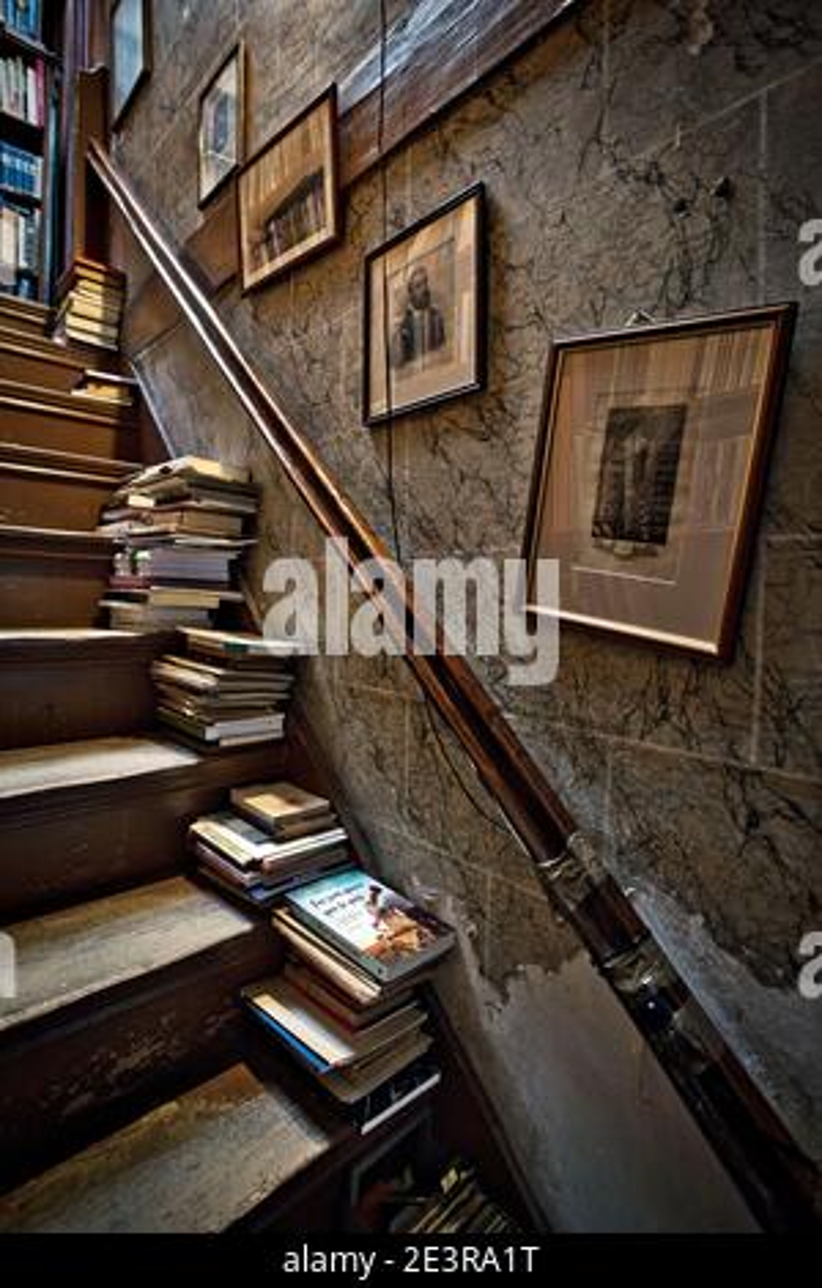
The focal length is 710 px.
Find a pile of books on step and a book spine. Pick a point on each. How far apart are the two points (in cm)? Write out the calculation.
Pile of books on step: pixel (354, 993), depth ≈ 103.2 cm
Book spine: pixel (343, 944), depth ≈ 106.1 cm
Offset in the image plane ≈ 6.2 cm
Depth offset = 106.1 - 103.2 = 2.9 cm
Straight-line distance = sqrt(offset in the image plane^2 + depth offset^2) = sqrt(6.2^2 + 2.9^2) = 6.8 cm
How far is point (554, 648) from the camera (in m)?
0.979
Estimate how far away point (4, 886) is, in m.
1.097
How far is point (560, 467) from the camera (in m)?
0.954
